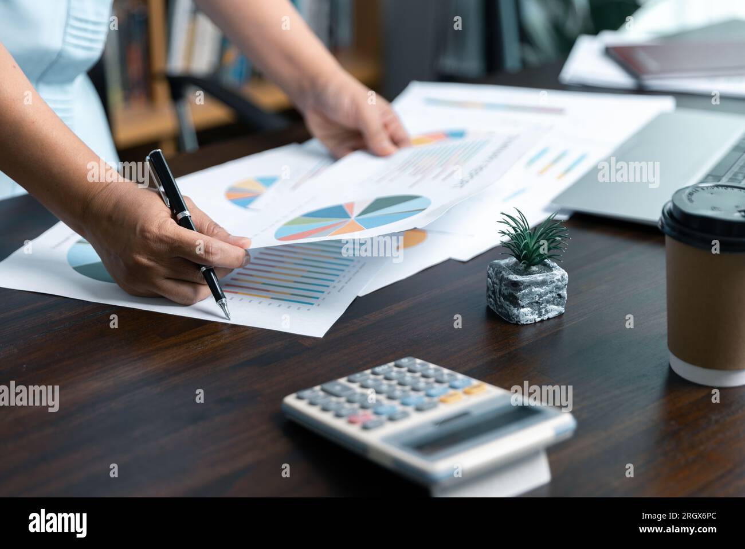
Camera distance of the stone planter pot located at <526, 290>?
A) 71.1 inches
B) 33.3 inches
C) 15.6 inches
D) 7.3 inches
B
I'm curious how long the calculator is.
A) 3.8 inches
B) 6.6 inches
B
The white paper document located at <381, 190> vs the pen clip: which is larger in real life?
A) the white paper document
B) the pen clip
A
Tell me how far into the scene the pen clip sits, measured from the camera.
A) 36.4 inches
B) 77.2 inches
A
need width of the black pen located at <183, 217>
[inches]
0.4 inches.
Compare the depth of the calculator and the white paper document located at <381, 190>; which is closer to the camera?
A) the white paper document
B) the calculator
B
